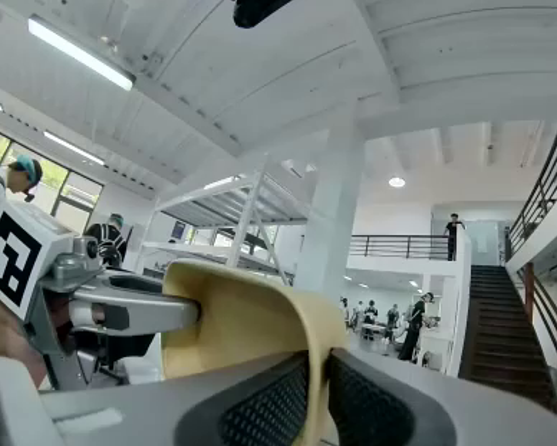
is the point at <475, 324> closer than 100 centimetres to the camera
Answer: No.
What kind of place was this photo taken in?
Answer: It was taken in a large, white-walled indoor workspace with a high ceiling and an upper level.
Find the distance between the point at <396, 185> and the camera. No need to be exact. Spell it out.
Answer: Five hundred sixty-five centimetres.
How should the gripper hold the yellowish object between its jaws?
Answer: Keep a steady but gentle grip on its wall so it neither slips nor gets bent.
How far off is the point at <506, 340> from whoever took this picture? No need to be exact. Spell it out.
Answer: One hundred eighty centimetres.
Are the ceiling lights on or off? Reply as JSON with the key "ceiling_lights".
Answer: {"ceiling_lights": "on"}
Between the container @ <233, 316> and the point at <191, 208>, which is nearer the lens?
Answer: The container @ <233, 316>.
